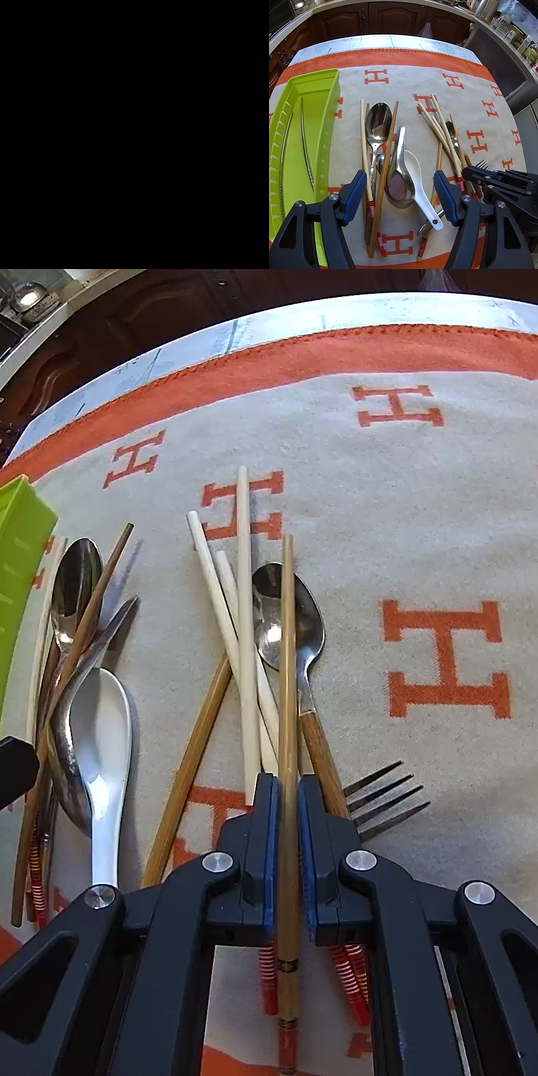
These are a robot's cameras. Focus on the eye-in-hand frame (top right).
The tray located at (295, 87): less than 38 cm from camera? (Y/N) Y.
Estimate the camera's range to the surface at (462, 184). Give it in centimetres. 17.6 cm.
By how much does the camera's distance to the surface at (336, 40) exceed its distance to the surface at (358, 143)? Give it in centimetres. 10.8 cm.
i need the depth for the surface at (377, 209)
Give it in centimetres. 13.7 cm.
